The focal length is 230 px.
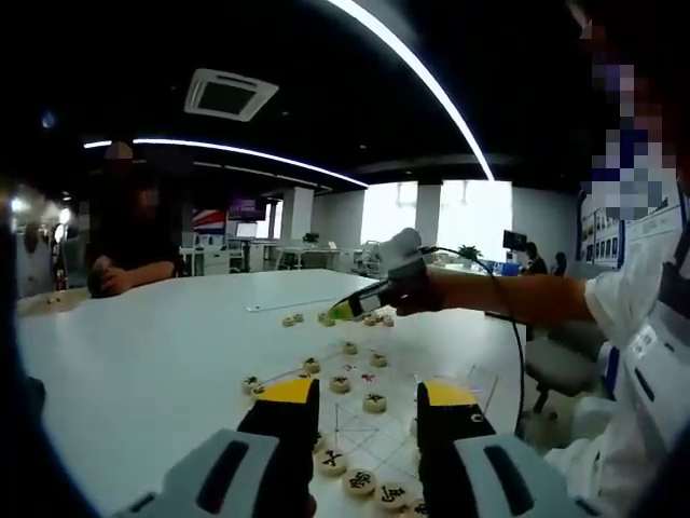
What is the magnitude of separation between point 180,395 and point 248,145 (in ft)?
14.564

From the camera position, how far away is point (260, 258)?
493.3 cm

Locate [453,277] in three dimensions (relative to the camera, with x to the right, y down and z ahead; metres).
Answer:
(0.154, 0.000, 0.357)

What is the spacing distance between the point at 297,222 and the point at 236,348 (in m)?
6.428

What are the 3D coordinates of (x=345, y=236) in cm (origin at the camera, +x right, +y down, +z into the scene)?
(-41.8, -115.8, 636.1)

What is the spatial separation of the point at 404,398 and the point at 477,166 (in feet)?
16.044

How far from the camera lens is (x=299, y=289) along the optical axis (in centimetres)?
81.3

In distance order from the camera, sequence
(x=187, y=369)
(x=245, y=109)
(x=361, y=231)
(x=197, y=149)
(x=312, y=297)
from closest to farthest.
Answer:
(x=187, y=369) → (x=312, y=297) → (x=245, y=109) → (x=197, y=149) → (x=361, y=231)

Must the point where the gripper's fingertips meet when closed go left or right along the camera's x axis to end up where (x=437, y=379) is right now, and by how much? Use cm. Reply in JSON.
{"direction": "right", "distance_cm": 11.6}

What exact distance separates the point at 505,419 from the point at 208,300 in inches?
28.76

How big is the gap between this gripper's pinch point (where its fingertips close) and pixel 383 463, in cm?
12.0

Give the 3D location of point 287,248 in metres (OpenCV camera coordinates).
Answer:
(-1.479, -0.590, 4.427)

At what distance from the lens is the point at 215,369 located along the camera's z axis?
0.852 ft

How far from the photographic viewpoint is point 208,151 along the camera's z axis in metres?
3.347

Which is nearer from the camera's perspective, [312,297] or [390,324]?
[390,324]

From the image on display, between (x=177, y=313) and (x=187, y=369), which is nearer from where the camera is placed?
(x=187, y=369)

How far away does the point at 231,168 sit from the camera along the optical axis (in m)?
4.401

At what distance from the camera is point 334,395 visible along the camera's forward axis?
0.836 feet

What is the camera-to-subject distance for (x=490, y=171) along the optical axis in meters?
3.316

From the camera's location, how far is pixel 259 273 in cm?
106.8

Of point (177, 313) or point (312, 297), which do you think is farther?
point (312, 297)

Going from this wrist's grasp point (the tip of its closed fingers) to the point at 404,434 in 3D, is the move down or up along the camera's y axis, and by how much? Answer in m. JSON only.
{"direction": "down", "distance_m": 0.111}

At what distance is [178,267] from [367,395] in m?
1.142

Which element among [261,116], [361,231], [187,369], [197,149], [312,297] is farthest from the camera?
[361,231]

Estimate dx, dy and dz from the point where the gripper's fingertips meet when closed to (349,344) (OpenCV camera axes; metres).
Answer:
(-0.016, 0.067, 0.263)

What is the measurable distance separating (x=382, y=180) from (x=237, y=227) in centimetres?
386.8

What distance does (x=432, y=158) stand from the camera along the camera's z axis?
3.802 metres
